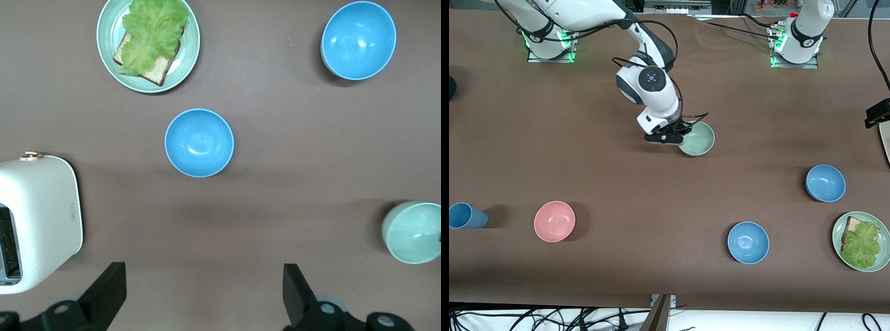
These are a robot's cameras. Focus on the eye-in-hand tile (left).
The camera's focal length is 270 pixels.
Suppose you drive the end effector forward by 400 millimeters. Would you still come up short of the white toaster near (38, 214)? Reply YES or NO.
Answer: NO.
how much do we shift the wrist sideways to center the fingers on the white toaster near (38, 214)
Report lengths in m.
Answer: Left 0.309 meters.
